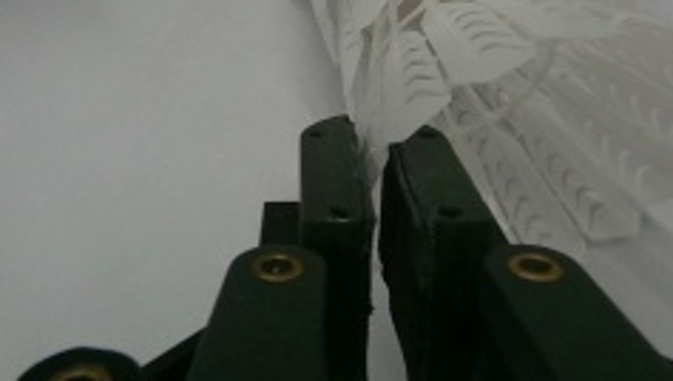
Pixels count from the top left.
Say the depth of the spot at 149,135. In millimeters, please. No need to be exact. 160
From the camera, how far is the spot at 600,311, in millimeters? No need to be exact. 64
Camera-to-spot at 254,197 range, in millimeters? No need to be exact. 145
